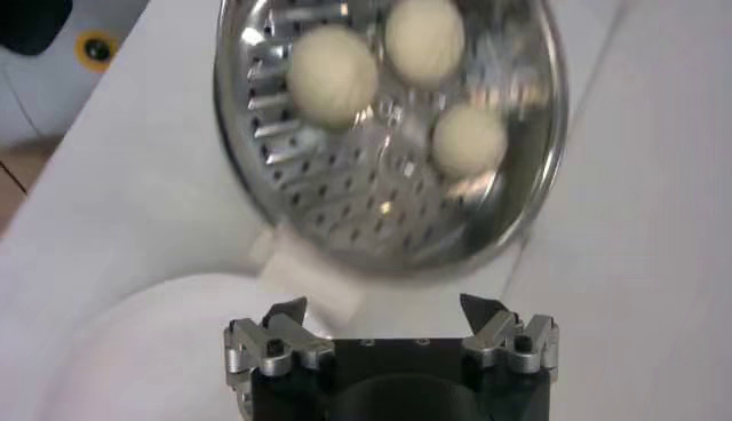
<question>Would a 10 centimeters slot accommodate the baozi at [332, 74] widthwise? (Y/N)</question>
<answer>Y</answer>
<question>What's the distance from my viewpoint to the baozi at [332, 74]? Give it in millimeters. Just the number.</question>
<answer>275</answer>
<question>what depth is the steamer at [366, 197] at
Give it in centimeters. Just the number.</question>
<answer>34.5</answer>
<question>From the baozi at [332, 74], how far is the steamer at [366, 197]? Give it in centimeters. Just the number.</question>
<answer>11.3</answer>
